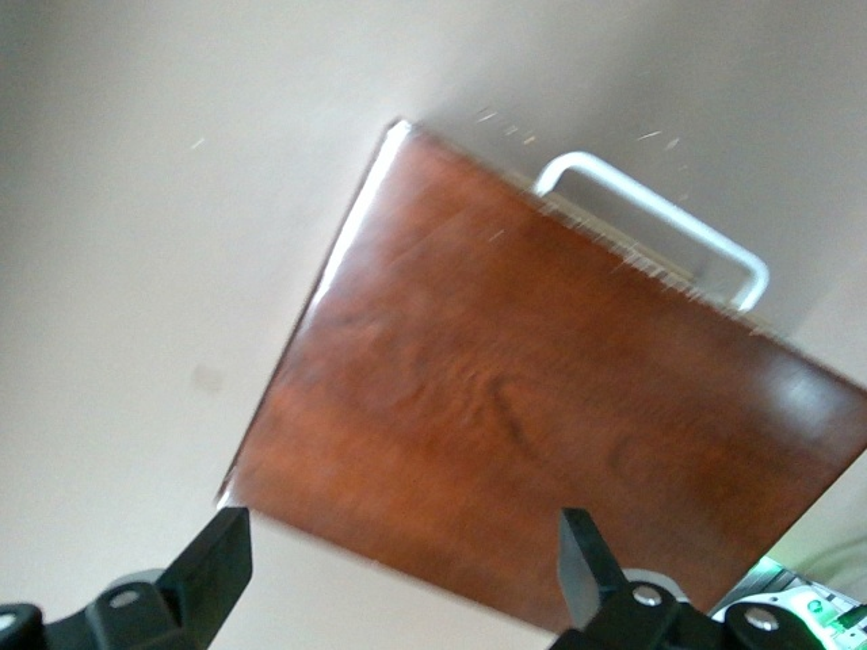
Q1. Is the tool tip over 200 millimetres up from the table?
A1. Yes

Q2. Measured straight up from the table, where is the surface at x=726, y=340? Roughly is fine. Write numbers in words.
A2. Two hundred eight millimetres

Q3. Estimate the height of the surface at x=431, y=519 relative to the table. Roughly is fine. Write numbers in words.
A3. Two hundred nine millimetres

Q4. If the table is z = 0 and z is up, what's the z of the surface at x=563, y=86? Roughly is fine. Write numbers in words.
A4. Zero millimetres

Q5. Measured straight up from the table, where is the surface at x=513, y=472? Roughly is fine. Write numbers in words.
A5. Two hundred nine millimetres

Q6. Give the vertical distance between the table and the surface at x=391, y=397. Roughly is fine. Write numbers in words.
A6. Two hundred nine millimetres

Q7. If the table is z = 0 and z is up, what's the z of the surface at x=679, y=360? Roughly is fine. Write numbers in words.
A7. Two hundred eight millimetres

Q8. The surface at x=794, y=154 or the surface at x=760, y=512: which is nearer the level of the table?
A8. The surface at x=794, y=154

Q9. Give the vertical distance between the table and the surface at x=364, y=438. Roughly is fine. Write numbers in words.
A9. Two hundred nine millimetres

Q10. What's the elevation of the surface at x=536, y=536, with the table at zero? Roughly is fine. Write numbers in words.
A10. Two hundred eight millimetres

